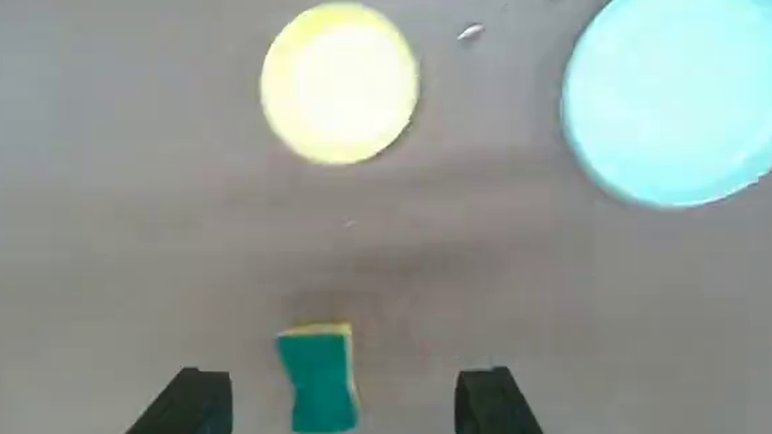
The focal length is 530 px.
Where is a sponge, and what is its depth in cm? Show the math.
Position in the image: (317, 350)
Edges: (313, 325), (324, 432)
Apparent span = √((324 - 313)² + (432 - 325)²) = 108 px
True span ≈ 10.5 cm
Distance = focal length · true span / apparent span = 530 · 10.5 / 108 = 51.5 cm
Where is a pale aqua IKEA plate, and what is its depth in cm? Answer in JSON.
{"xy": [686, 98], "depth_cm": 42.1}
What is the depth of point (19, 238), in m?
0.519
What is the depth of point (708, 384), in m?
0.481
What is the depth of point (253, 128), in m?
0.467
